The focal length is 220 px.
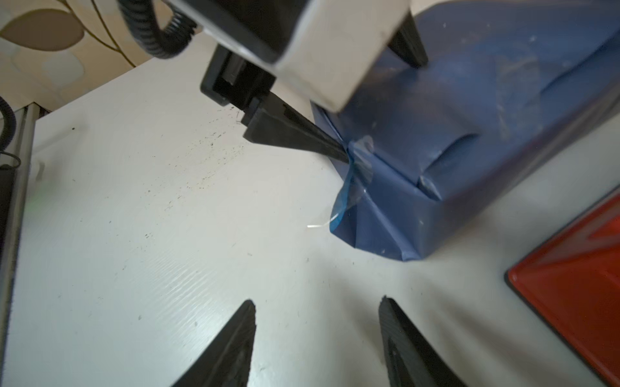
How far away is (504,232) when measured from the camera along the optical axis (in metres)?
0.144

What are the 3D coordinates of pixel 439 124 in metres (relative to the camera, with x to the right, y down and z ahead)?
(0.062, -0.030, 0.106)

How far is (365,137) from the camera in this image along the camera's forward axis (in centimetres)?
12.4

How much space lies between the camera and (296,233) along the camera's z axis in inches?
6.92

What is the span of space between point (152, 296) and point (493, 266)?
0.810 feet

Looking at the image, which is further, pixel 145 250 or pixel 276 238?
pixel 145 250

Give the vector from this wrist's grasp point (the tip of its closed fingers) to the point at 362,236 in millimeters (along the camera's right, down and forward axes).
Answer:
(34, -20, 59)

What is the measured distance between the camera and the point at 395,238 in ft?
0.467

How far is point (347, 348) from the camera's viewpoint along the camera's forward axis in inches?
5.12

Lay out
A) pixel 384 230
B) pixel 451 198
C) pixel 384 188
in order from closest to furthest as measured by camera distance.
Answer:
pixel 451 198, pixel 384 188, pixel 384 230

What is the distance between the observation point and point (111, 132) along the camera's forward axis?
32.6cm

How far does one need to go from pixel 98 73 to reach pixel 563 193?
2.517 ft

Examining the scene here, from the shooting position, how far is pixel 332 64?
0.061 metres

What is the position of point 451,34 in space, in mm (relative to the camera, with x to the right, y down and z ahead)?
(92, -97, 145)

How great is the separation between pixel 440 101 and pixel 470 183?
0.153ft

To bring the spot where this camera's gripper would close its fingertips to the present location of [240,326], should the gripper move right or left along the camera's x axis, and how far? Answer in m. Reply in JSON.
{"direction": "left", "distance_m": 0.028}

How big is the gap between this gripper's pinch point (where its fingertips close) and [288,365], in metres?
0.063

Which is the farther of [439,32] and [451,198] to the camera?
[439,32]

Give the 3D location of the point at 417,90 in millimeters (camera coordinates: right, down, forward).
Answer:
(60, -54, 125)

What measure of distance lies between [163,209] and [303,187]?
14.7 cm

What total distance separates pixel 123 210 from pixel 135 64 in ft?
1.499

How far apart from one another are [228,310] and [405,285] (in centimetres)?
12.4

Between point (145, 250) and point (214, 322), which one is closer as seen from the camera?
point (214, 322)

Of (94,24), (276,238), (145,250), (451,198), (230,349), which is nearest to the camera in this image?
(230,349)

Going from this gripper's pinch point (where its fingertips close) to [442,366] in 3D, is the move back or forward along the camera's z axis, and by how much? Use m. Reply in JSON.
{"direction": "back", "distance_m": 0.036}

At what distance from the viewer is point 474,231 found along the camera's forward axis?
0.149 meters

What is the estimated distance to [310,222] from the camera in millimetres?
179
